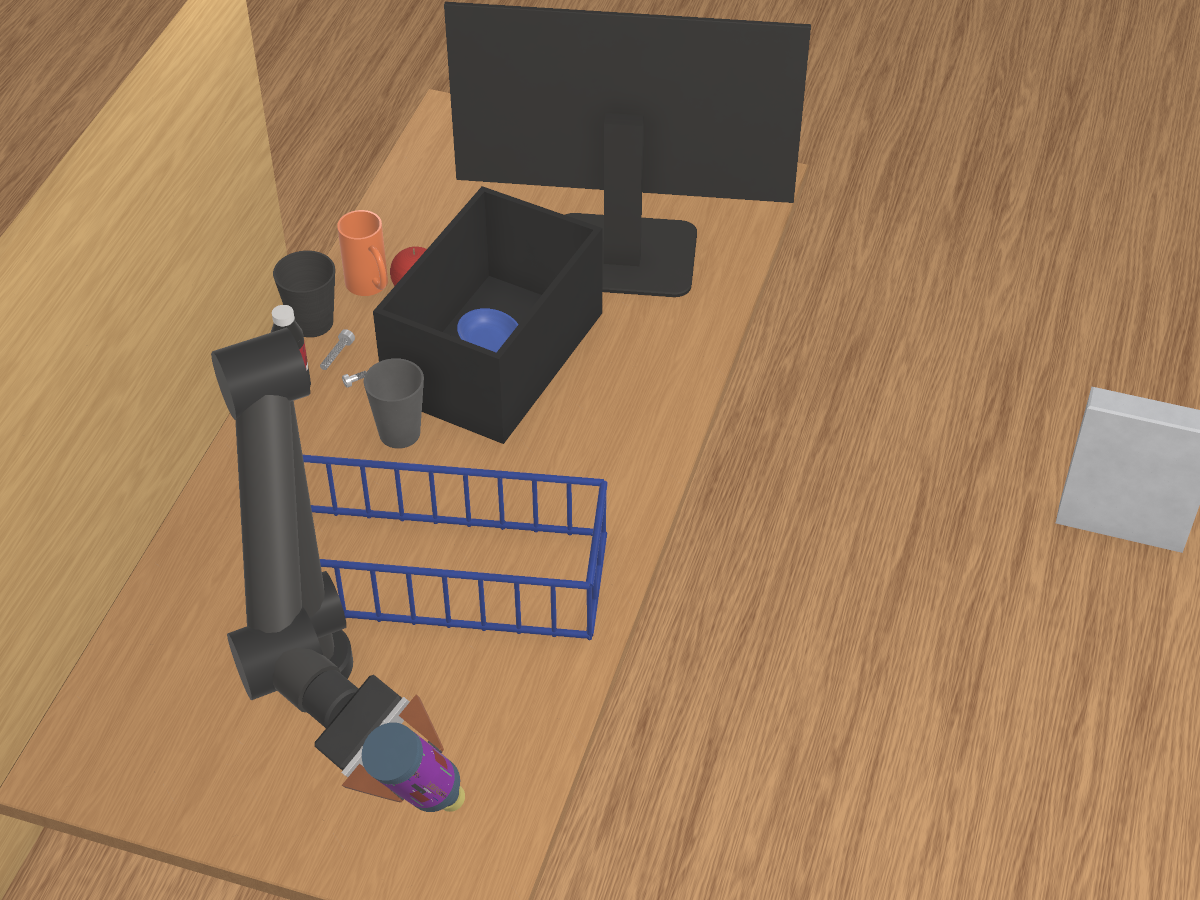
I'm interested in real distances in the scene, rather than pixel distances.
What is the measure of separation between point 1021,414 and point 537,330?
1.522 metres

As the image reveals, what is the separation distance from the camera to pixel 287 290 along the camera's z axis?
2.768m

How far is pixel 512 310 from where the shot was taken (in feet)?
9.469

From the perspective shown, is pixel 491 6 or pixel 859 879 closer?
pixel 491 6

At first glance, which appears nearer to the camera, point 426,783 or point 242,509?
point 426,783

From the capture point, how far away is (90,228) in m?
2.912

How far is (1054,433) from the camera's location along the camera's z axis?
3.833m

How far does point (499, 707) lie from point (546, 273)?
74.8 centimetres

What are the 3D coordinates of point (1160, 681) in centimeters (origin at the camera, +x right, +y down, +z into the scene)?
(100.1, 41.4, 343.0)

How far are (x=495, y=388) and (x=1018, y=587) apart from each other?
53.61 inches

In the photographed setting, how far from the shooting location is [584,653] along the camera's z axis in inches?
97.03

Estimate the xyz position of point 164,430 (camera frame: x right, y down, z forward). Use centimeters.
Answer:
(-75.6, -3.4, 333.0)

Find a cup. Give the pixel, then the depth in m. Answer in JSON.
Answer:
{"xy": [396, 400], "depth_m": 2.614}

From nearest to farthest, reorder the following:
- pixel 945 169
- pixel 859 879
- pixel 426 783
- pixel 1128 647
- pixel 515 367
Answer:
1. pixel 426 783
2. pixel 515 367
3. pixel 859 879
4. pixel 1128 647
5. pixel 945 169

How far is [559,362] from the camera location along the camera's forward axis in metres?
2.795

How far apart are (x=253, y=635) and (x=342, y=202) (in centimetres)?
242.3

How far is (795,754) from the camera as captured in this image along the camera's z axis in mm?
3326

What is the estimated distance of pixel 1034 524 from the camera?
3.674 meters
